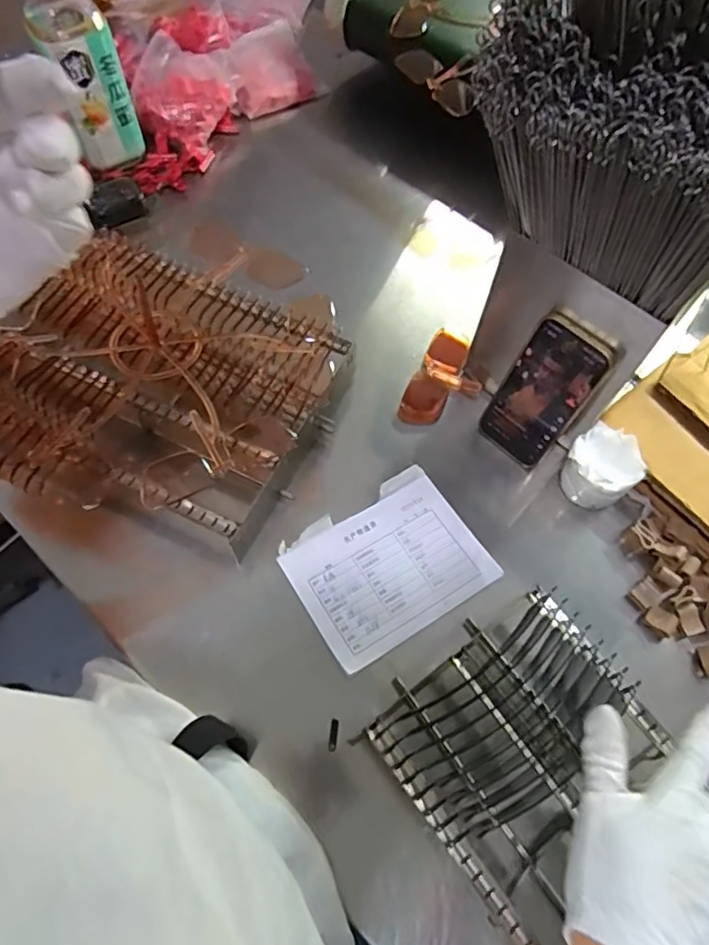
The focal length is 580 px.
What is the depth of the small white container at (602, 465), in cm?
58.5
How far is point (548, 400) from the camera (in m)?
0.56
